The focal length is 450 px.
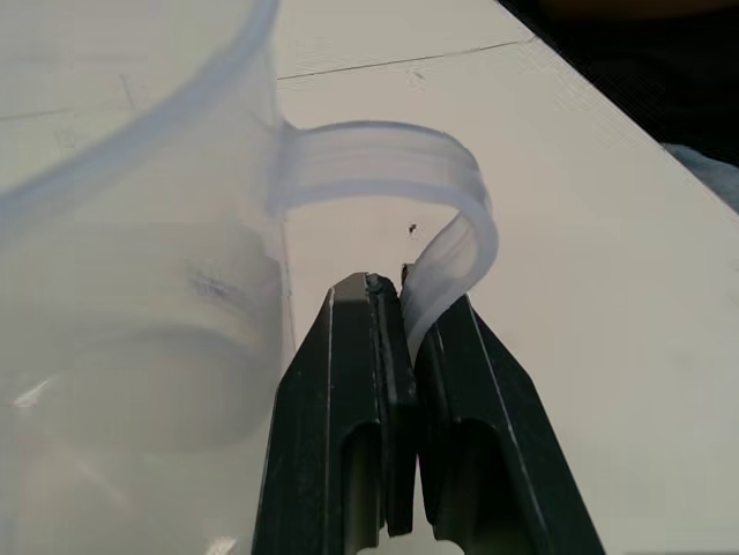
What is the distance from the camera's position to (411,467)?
0.207ft

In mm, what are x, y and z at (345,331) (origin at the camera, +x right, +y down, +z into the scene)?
(-4, 9, 68)

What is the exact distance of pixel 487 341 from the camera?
0.221 ft

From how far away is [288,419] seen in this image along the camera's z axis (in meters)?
0.060

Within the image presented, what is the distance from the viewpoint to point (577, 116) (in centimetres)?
27.4

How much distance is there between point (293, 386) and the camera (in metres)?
0.063

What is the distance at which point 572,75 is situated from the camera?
0.308 meters

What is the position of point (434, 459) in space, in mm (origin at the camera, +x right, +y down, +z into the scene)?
(9, 26, 62)

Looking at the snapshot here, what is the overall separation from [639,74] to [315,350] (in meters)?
0.595

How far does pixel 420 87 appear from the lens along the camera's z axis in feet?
0.926

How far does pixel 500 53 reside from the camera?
321 mm

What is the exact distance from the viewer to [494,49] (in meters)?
0.325

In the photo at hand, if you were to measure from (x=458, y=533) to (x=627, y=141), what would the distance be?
0.267 m

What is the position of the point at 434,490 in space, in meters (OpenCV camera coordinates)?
(0.009, 0.031, 0.064)
